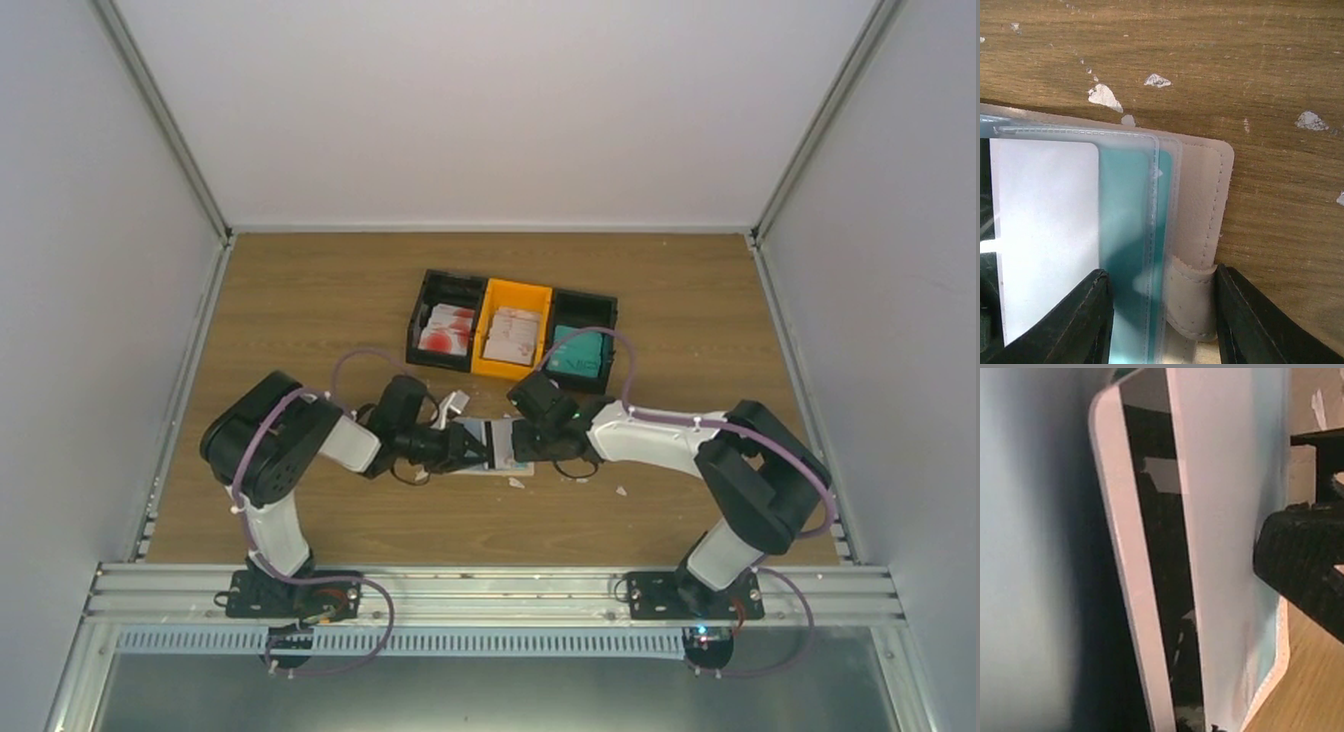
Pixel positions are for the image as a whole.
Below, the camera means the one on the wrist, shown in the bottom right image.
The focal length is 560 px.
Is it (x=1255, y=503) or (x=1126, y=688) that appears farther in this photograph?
(x=1255, y=503)

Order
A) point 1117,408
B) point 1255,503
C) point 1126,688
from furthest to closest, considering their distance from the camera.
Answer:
point 1255,503, point 1126,688, point 1117,408

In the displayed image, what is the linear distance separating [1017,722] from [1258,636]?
0.07 metres

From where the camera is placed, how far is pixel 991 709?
6.2cm

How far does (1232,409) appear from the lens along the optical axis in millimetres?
94

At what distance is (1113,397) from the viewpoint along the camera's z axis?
0.07 meters

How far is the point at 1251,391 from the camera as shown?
0.10m

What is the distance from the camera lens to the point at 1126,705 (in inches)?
3.53

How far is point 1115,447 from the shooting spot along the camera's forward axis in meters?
0.07

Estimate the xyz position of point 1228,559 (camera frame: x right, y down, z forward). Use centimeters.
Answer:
(1.2, 0.2, 10.1)

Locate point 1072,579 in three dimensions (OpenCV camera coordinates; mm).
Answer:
(-12, 4, 73)

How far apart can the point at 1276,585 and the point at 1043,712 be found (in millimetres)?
62

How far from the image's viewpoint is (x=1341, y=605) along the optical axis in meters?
0.11

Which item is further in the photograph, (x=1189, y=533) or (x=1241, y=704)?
(x=1241, y=704)

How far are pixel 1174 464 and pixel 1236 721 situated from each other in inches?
2.59

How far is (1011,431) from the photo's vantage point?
0.06m

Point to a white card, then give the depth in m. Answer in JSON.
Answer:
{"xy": [1221, 505], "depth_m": 0.095}

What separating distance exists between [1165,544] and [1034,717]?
29 millimetres
